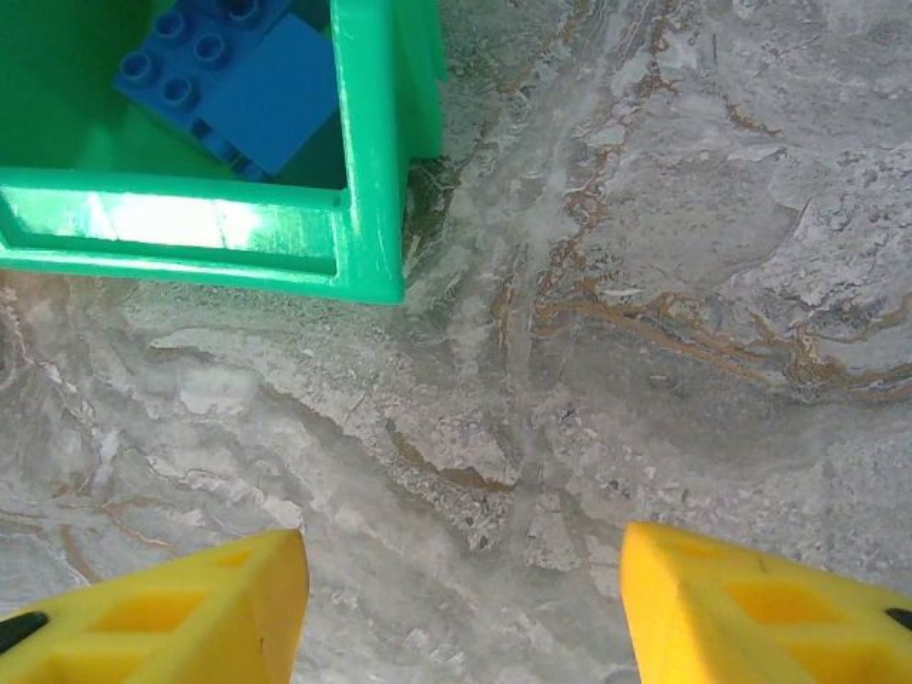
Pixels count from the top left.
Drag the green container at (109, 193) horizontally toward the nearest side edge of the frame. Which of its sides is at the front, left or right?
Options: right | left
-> left
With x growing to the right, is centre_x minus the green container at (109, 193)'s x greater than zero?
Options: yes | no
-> yes
